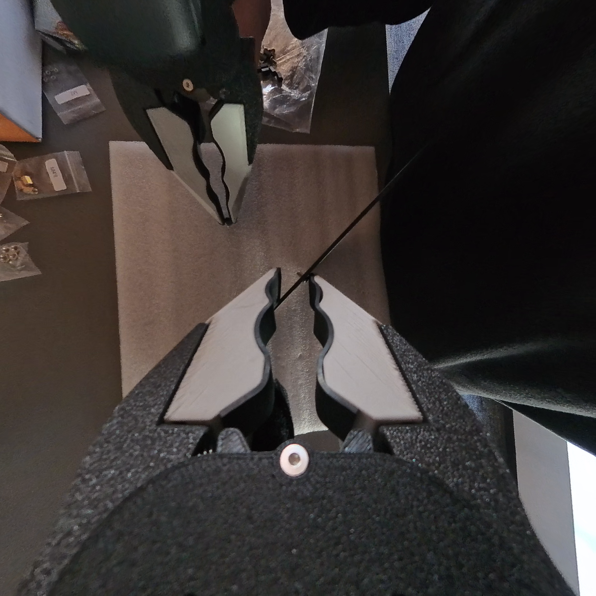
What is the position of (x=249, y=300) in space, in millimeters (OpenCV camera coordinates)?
(-21, 1, 108)

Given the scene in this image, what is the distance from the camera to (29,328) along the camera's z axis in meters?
0.234

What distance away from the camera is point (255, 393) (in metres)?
0.069

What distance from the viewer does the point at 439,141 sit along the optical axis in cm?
20.8

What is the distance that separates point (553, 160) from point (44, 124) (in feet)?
1.345

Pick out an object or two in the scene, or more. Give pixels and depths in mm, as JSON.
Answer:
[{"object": "blue box", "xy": [19, 64], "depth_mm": 221}, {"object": "white foam mat", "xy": [167, 258], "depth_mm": 254}, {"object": "thin black metal plate", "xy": [348, 232], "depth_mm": 283}]

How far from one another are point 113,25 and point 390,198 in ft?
0.841

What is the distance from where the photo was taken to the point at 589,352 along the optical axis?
129mm

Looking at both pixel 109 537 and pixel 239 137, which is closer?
pixel 109 537

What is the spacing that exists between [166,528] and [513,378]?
0.222 m

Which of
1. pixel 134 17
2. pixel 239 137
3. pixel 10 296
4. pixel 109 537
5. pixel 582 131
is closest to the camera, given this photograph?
pixel 109 537

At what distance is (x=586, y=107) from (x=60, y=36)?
0.406 m

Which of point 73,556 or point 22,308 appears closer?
point 73,556

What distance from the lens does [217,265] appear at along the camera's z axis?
0.853 ft

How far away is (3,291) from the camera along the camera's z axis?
232mm

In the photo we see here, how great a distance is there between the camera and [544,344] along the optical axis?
15.0 cm

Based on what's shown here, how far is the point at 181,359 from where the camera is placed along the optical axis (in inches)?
3.13

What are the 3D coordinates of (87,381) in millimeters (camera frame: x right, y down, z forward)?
(-201, 80, 239)
